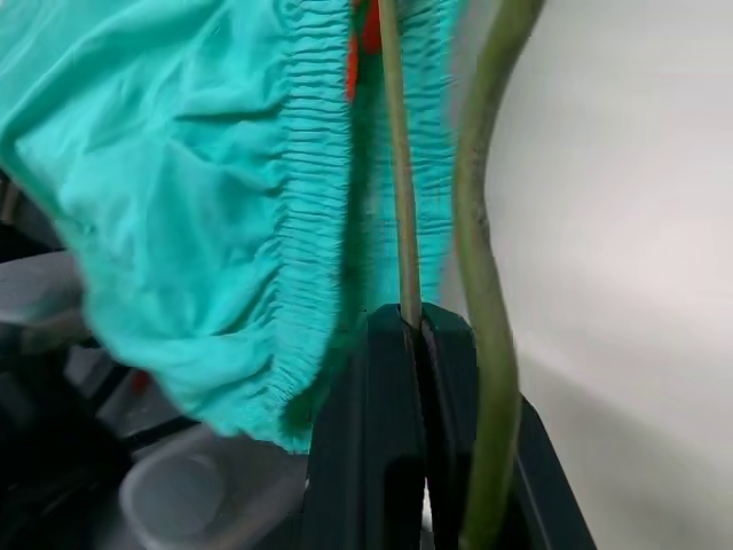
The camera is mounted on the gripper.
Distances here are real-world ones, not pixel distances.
the point at x=431, y=364 to the point at x=648, y=351 dist - 101 millimeters
lens-to-point at x=186, y=531 distance - 282 millimeters
depth difference (the point at x=48, y=408 farther than the point at x=299, y=207) - 187 millimeters
